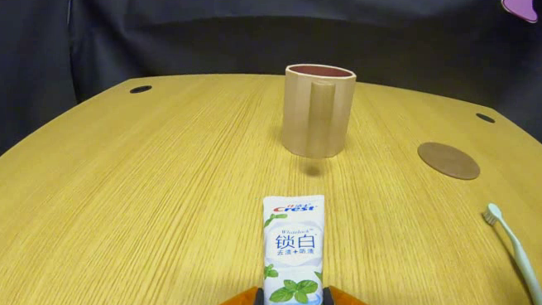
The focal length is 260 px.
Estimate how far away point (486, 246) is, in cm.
17.7
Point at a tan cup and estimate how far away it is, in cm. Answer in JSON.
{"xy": [317, 109], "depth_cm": 22.7}
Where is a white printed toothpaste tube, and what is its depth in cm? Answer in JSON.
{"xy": [292, 271], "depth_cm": 12.9}
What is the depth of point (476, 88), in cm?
53.5
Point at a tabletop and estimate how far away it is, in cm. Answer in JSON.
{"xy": [124, 213], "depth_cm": 18.1}
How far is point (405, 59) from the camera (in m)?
0.510
